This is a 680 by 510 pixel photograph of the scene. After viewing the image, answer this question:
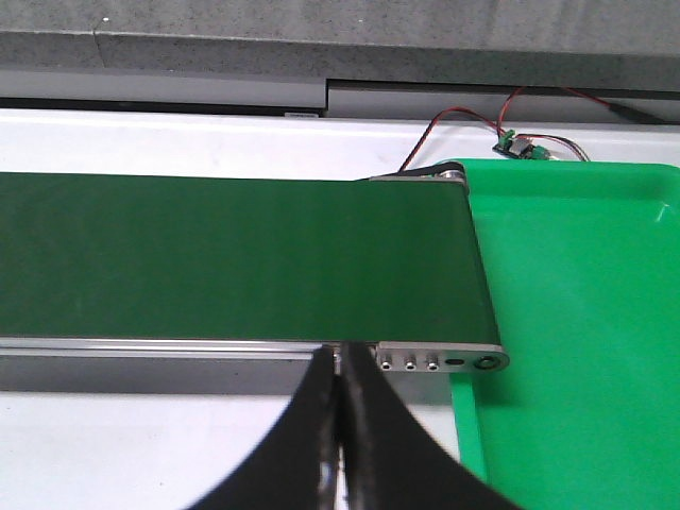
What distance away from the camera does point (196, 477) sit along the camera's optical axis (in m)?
0.325

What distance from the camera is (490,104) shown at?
22.52 inches

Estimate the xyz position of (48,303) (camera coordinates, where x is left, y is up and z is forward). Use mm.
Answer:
(179, -38, 328)

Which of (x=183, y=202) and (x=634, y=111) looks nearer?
(x=183, y=202)

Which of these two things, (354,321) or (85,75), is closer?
(354,321)

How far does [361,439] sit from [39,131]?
1.919 ft

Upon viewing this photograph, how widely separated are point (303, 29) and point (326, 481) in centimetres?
51.7

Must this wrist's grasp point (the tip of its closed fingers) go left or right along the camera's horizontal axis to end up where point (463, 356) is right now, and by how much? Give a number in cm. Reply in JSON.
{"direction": "right", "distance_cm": 7.3}

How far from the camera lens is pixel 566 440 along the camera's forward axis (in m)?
0.340

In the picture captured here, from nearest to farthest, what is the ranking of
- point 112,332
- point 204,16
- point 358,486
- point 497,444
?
point 358,486
point 112,332
point 497,444
point 204,16

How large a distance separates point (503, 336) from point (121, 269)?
276 mm

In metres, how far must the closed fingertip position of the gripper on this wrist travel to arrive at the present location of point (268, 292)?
0.226

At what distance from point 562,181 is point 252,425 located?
350 mm

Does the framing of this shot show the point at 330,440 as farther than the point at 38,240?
No

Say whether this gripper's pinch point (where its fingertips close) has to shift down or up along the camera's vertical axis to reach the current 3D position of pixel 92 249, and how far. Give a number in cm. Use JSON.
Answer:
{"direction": "up", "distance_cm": 2.8}

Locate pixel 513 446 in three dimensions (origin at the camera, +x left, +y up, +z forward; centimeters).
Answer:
(-11.3, -13.0, 33.7)

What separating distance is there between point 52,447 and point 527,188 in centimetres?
43.3

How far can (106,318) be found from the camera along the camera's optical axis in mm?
322

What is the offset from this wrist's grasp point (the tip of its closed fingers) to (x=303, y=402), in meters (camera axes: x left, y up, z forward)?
(0.008, 0.005, -0.030)

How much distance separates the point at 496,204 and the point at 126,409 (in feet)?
1.165

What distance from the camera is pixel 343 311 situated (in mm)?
329

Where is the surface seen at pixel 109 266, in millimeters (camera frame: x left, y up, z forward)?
(150, -16, 349)

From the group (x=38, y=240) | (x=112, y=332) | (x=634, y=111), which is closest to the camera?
(x=112, y=332)

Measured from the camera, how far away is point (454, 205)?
394 millimetres

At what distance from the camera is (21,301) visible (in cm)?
32.9

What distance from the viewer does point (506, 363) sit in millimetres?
318

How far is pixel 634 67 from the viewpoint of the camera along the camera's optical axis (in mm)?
515
